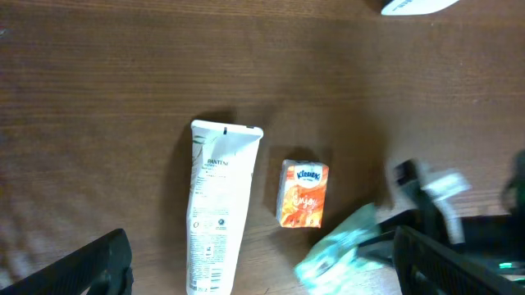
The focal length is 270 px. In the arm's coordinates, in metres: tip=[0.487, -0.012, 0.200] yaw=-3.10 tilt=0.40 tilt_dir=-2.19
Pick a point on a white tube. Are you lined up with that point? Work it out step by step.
White tube: pixel (225, 142)
Where the gripper would land: (217, 157)
Offset right in the picture ~ 0.009 m
Offset up in the picture ~ 0.015 m
Picture right, in the arm's axes = (cos(yaw), sin(yaw)) = (cos(-3.10), sin(-3.10)) = (-0.999, -0.042)
Picture up, in the arm's axes = (-sin(yaw), cos(yaw)) = (0.042, -0.999)
Move = offset right * picture right + offset up * picture up = 0.009 * (-0.999, -0.042) + 0.015 * (0.042, -0.999) = (-0.008, -0.015) m
Target = tip + move = (0.487, -0.012) + (-0.008, -0.015) = (0.479, -0.027) m
Distance to move = sqrt((-0.008)**2 + (-0.015)**2) = 0.017 m
Lined up (within 0.02 m)? 0.017 < 0.02, so yes
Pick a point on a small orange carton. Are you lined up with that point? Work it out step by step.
Small orange carton: pixel (303, 174)
Where the gripper would land: (217, 157)
Offset right in the picture ~ 0.096 m
Offset up in the picture ~ -0.025 m
Picture right, in the arm's axes = (cos(yaw), sin(yaw)) = (cos(-3.10), sin(-3.10)) = (-0.999, -0.042)
Picture up, in the arm's axes = (-sin(yaw), cos(yaw)) = (0.042, -0.999)
Move = offset right * picture right + offset up * picture up = 0.096 * (-0.999, -0.042) + (-0.025) * (0.042, -0.999) = (-0.097, 0.021) m
Target = tip + move = (0.487, -0.012) + (-0.097, 0.021) = (0.390, 0.009) m
Distance to move = sqrt((-0.097)**2 + 0.021**2) = 0.099 m
Lined up (within 0.02 m)? 0.099 >= 0.02, so no
